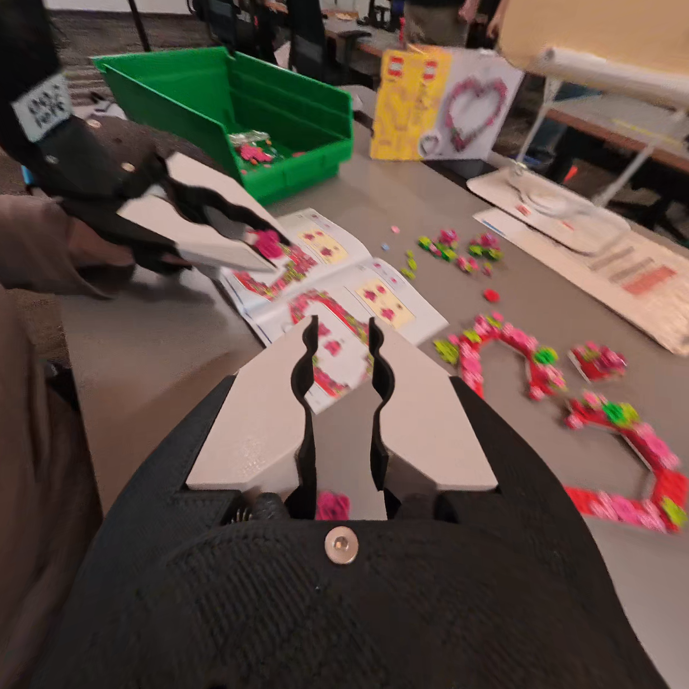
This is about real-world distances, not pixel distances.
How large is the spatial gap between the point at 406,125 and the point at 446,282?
32.6 centimetres

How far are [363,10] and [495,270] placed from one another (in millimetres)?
6647

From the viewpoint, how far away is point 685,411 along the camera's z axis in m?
0.265

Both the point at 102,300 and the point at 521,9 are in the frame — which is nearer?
the point at 102,300

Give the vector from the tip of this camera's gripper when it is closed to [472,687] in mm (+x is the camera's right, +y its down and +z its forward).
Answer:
(17, 57, -116)

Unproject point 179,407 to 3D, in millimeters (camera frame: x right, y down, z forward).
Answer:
(-127, 48, 222)

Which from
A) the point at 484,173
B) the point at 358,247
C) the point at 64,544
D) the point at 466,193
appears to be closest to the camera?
the point at 64,544

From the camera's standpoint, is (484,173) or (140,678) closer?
(140,678)

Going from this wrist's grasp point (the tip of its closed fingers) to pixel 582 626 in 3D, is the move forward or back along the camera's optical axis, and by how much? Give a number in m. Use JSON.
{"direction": "back", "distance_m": 0.112}

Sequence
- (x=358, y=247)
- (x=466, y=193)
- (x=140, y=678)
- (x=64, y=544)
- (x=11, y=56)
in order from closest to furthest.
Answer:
(x=140, y=678)
(x=11, y=56)
(x=64, y=544)
(x=358, y=247)
(x=466, y=193)

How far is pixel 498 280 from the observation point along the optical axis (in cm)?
35.3

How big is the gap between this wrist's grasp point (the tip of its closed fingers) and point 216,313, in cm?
17.9

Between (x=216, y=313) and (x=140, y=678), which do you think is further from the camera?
(x=216, y=313)

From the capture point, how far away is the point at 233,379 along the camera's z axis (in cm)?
9.4

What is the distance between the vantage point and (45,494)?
0.178m

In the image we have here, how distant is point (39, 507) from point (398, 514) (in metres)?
0.233

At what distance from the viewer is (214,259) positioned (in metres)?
0.199

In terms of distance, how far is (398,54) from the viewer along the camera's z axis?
1.352ft

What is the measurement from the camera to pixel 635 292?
360 millimetres

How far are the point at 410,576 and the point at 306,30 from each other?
2869 millimetres

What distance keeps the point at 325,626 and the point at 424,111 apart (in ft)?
2.026

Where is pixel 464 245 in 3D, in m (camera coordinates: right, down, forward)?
(0.162, -0.133, 0.390)

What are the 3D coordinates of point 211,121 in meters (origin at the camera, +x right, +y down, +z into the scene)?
(-0.136, -0.229, 0.297)

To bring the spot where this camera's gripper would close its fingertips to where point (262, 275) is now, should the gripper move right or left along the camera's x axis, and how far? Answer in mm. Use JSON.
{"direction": "left", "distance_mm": 85}

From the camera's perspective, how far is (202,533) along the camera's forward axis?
0.056m

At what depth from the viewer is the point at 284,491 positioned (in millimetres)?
72

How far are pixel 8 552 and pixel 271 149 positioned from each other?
561 millimetres
